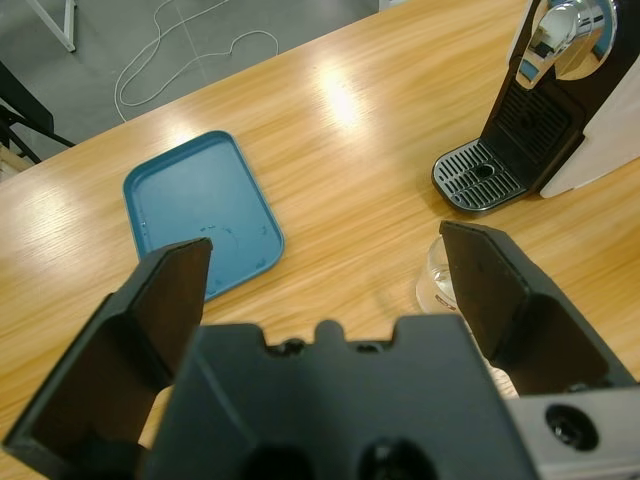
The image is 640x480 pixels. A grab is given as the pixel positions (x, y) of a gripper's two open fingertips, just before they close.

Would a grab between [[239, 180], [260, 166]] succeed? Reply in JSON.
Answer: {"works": true}

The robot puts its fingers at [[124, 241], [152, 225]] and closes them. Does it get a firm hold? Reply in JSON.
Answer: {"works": true}

